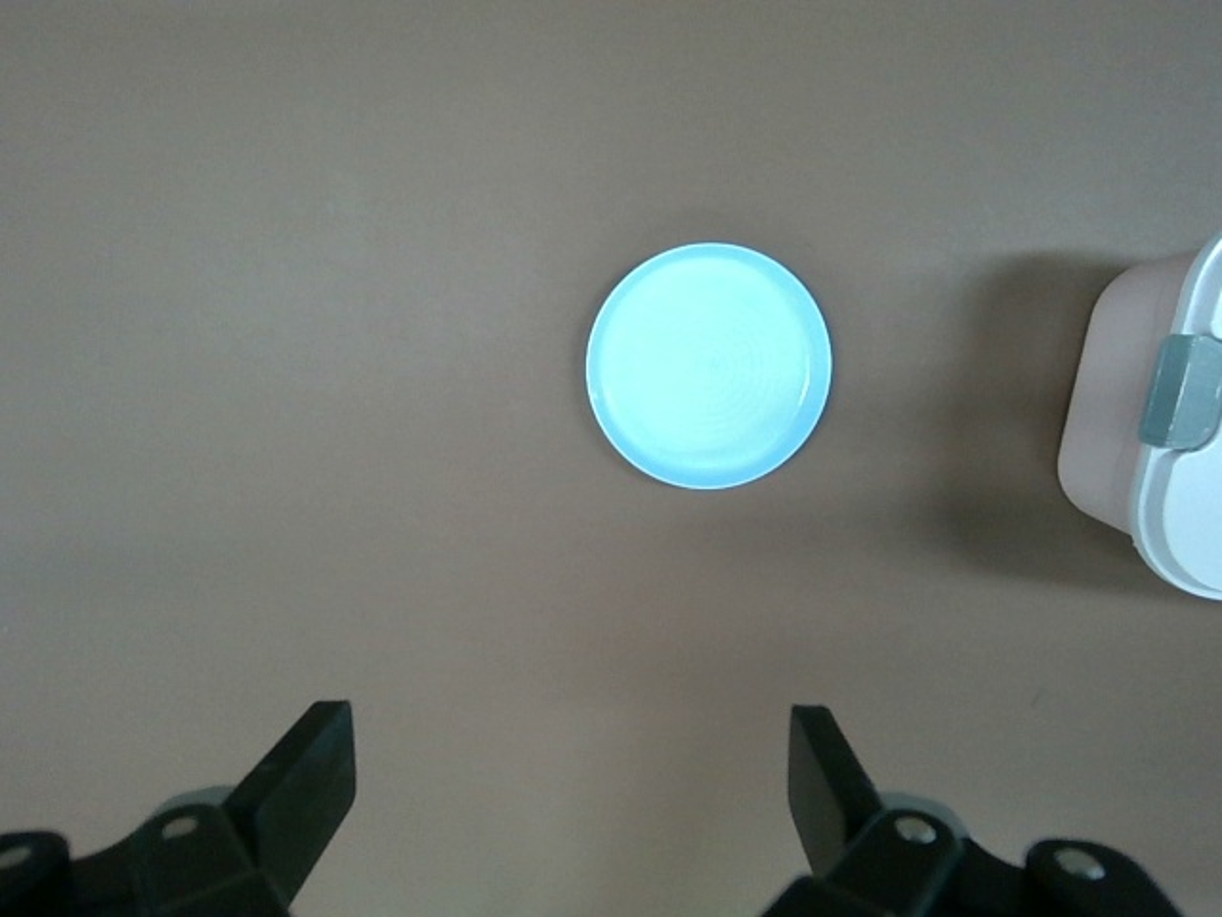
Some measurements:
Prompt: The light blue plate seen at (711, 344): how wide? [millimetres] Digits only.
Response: 186

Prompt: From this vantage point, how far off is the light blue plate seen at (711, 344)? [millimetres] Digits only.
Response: 574

